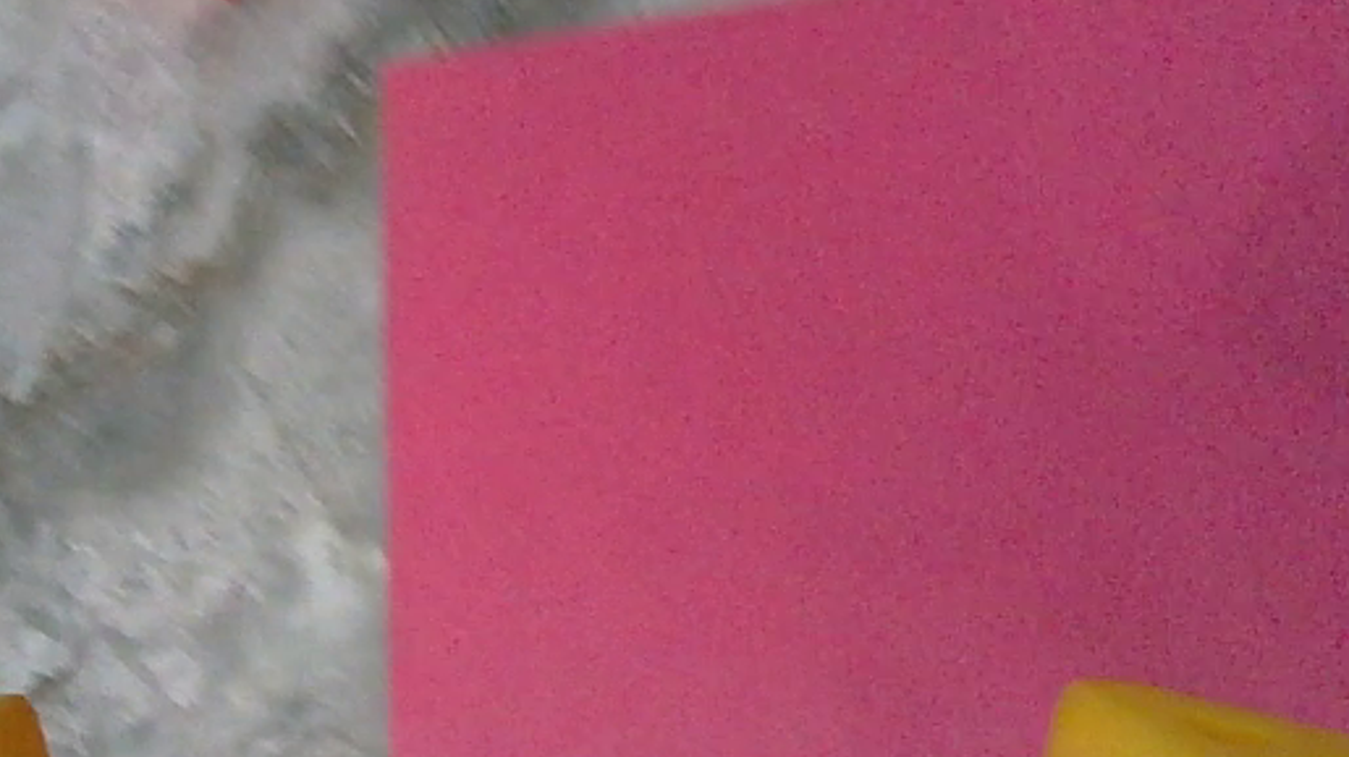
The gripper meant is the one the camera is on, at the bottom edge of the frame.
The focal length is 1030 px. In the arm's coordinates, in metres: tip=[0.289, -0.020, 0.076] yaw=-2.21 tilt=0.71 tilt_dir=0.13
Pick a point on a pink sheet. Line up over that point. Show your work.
Pink sheet: pixel (881, 357)
Going straight down, the gripper lands at: (766, 611)
Error right in the picture ≈ 0.017 m
Error up in the picture ≈ 0.035 m
Picture right, in the arm's axes = (cos(yaw), sin(yaw)) = (cos(-2.21), sin(-2.21)) = (-0.597, -0.803)
Picture up, in the arm's axes = (-sin(yaw), cos(yaw)) = (0.803, -0.597)
Move = error right × picture right + error up × picture up = 0.017 × (-0.597, -0.803) + 0.035 × (0.803, -0.597) = (0.018, -0.035) m
Goal = tip + move = (0.289, -0.020) + (0.018, -0.035) = (0.307, -0.055) m
Distance to move = √(0.018² + (-0.035)²) = 0.039 m
Lined up before moving (within 0.02 m)? 0.039 ≥ 0.02, so no
